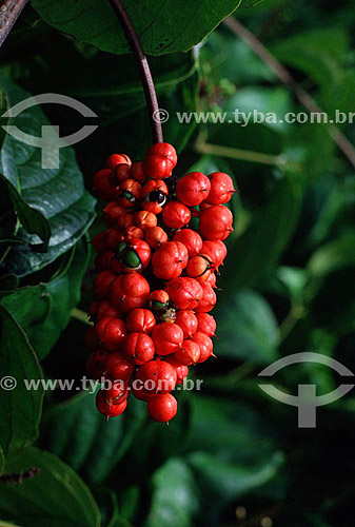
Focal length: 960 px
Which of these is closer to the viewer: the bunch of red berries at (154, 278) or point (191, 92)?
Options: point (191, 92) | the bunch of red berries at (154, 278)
the bunch of red berries at (154, 278)
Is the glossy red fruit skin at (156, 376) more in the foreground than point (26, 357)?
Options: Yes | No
Yes
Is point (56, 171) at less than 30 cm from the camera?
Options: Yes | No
No
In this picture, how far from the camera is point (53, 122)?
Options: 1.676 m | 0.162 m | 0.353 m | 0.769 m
0.769 m
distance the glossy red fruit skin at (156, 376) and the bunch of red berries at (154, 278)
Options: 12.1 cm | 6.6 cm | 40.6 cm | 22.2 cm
6.6 cm
